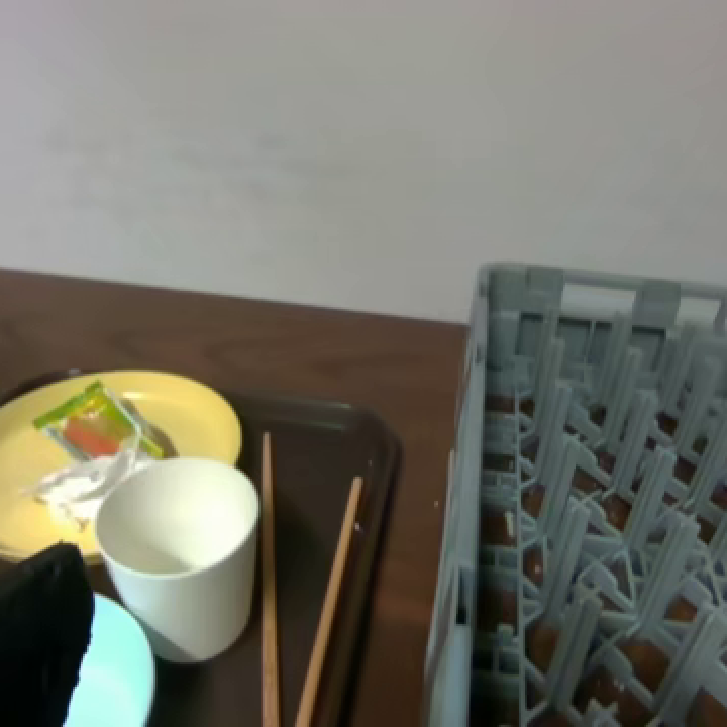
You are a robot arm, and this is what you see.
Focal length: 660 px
Q1. gripper has to go right for the plate at (5, 457)?
A1. nope

Q2. If the end effector travels 100 mm straight along where it's pointed, does it stop short of the cup at (178, 513)?
A2. yep

Q3. lateral offset of the cup at (178, 513) from the gripper fingers? (Unit: millimetres) Count right as positive.
A3. -120

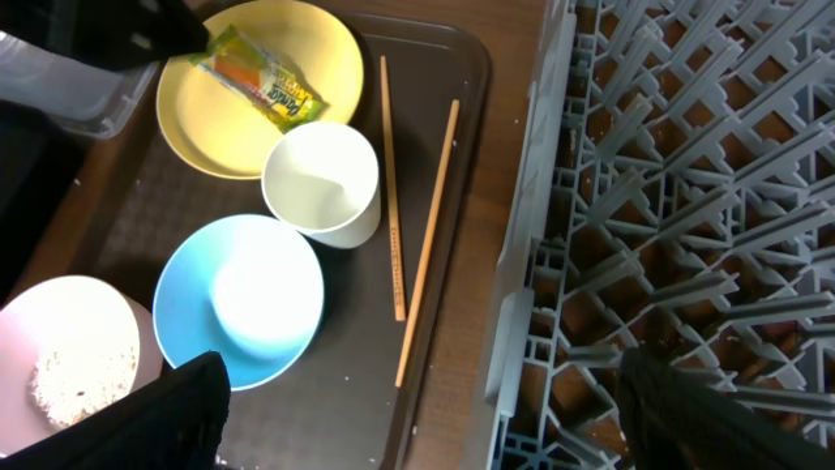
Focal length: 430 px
Q4. gripper has to go right for the plate at (222, 136)?
A4. nope

Q5. If the end effector travels 130 mm straight along where it's pointed, does it stop short of the blue bowl at (244, 240)?
A5. yep

Q6. lateral offset of the black tray at (320, 419) from the gripper fingers? (Unit: millimetres) Use signs: + is right.
A6. -68

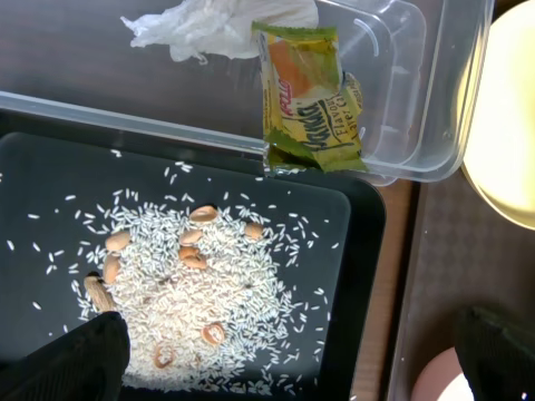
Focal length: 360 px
Q7. gripper has to go right for the black tray at (51, 156)?
A7. nope

Q8. If the end effector travels 300 mm straight along where it's pointed, does it stop short of the black tray at (51, 156)?
A8. nope

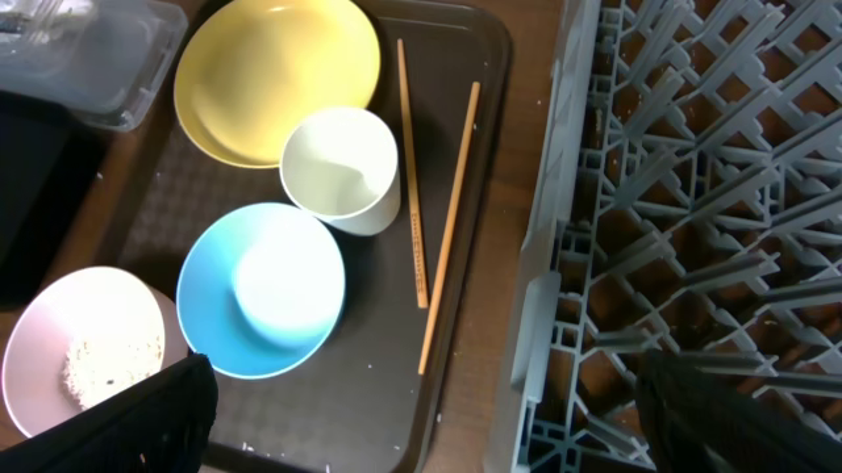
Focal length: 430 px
Q9. gripper has to go right for the blue bowl at (261, 280)?
A9. nope

Q10. If the end effector travels 70 mm straight along where it's pointed, does it stop short of the black tray at (340, 415)?
A10. yep

